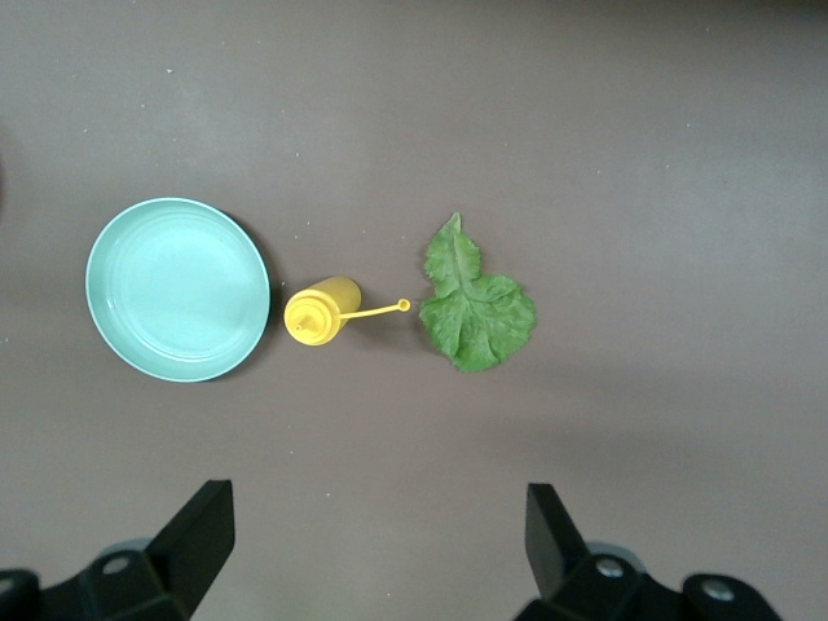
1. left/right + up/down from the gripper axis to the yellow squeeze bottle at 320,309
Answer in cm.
The gripper should go 6.5cm left and 3.4cm up.
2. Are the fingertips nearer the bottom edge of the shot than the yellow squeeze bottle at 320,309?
Yes.
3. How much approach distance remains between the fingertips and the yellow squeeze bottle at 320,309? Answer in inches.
The yellow squeeze bottle at 320,309: 9.6in.
